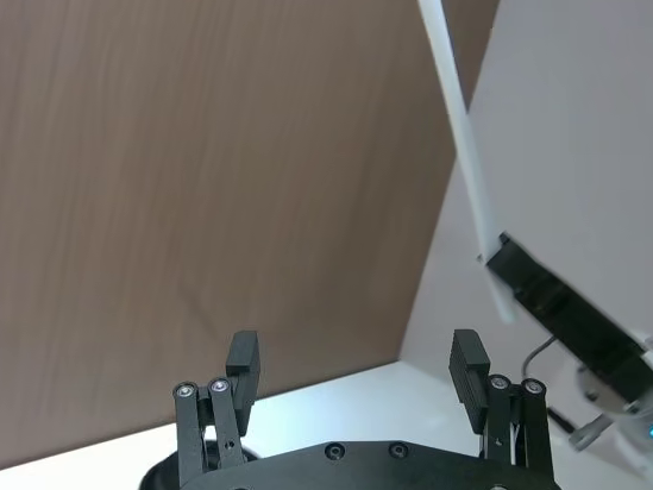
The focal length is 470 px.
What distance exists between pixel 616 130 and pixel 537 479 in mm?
731

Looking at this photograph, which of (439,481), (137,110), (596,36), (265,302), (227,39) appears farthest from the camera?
(596,36)

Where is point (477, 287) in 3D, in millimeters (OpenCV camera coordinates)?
(279, 78, 854)

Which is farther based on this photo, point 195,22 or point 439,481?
point 195,22

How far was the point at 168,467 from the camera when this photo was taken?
11.63 inches

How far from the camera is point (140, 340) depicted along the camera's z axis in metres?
0.475

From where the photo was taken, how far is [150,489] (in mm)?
281

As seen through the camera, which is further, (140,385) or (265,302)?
(265,302)

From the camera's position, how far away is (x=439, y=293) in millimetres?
897

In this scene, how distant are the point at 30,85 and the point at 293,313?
16.12 inches

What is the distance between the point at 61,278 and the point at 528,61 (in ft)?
2.540

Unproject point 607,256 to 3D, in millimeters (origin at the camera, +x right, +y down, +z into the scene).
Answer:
(433, 18, 705)

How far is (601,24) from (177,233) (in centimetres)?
71.1

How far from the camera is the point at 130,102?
1.314ft

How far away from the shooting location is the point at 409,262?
0.873 metres

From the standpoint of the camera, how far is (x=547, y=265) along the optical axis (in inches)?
30.10

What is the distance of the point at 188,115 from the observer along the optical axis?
0.445 metres
